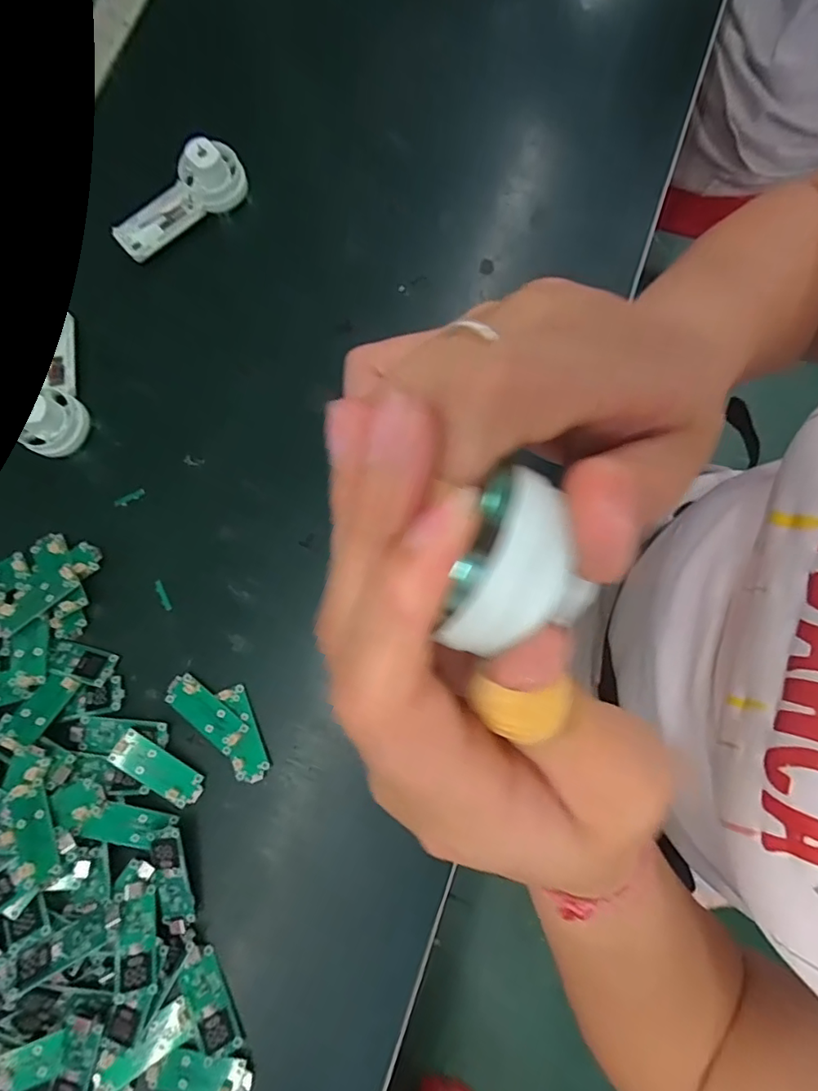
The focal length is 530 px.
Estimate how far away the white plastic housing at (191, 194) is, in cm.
33.7
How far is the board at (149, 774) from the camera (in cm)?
28.2
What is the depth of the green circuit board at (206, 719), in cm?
29.1
